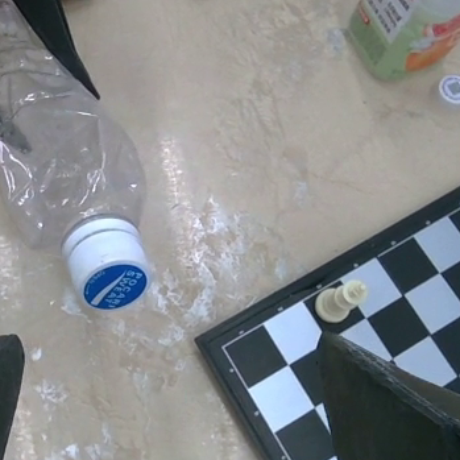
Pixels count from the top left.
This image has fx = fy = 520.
The direction the bottle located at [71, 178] must move sideways to be horizontally centred in the image is right.
Side of the gripper the cap located at [106, 260] is on (as seen in the image): left
the on-screen vertical direction for getting the bottle to the cap located at [106, 260] is down
